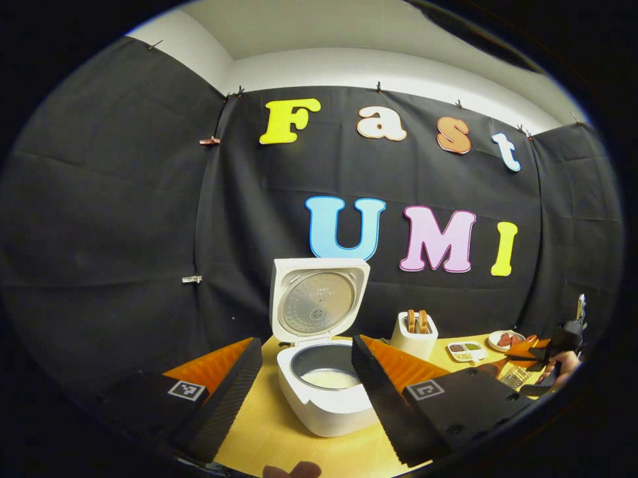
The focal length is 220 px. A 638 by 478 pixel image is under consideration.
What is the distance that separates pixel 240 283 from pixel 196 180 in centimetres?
57.7

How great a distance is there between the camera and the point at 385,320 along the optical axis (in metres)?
0.799

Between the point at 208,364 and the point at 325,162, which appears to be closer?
the point at 208,364

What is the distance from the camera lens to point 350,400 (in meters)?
0.261

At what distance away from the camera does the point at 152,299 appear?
584 millimetres

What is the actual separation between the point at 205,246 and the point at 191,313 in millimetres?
360

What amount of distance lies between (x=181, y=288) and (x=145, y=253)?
9.83 inches

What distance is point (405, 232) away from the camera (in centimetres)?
82.0

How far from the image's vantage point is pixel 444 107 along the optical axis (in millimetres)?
805

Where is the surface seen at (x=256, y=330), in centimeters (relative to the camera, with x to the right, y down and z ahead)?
(-28.5, 49.1, 88.1)

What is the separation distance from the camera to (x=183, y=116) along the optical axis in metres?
0.658

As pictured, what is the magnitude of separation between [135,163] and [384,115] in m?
1.101

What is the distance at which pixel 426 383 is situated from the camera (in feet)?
0.214

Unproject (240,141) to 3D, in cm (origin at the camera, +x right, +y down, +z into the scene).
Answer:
(-37.3, -54.7, 89.3)

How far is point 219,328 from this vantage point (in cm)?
85.0

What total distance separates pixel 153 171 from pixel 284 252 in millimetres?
661

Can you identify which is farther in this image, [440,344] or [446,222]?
[446,222]

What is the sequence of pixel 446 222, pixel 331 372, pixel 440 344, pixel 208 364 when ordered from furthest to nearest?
pixel 446 222 > pixel 440 344 > pixel 331 372 > pixel 208 364

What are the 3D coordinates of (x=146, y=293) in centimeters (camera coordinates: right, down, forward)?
(-62.3, 22.4, 56.2)

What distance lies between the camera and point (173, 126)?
624 millimetres

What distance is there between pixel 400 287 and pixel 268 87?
1.375 meters

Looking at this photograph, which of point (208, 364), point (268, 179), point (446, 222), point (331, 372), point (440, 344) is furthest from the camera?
point (268, 179)

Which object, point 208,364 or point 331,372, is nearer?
point 208,364
